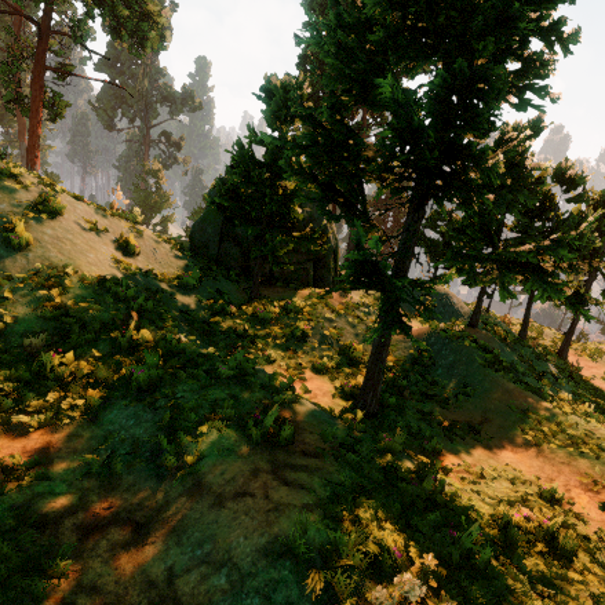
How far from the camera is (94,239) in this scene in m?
11.2

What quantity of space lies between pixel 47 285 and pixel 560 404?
40.1 ft

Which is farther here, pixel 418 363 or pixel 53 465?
pixel 418 363

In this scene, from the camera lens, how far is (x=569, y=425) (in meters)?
9.55

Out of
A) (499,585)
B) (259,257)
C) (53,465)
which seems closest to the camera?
(499,585)

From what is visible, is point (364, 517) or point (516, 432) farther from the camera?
point (516, 432)

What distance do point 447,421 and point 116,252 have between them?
30.1 feet

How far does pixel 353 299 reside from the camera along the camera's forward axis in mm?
14473

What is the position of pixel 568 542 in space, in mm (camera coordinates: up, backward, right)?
(-3402, -5920, 3768)

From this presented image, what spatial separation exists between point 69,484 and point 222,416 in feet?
6.61

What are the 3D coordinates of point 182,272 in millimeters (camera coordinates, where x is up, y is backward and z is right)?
(824, -12775, -3394)

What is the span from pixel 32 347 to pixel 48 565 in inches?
160

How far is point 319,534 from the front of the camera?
4481mm

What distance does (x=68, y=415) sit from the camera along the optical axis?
21.6ft

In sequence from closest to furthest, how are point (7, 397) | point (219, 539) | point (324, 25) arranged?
point (219, 539) < point (7, 397) < point (324, 25)

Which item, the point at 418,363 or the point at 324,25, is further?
the point at 418,363

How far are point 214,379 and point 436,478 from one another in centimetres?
385

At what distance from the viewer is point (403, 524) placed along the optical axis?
5.19 meters

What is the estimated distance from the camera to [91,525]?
4.94m

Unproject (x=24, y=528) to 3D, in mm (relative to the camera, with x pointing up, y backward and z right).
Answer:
(-2477, -4791, -3028)

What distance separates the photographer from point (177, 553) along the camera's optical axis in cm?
443

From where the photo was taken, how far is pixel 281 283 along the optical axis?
15.2 m

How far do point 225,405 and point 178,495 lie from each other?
1.46 metres
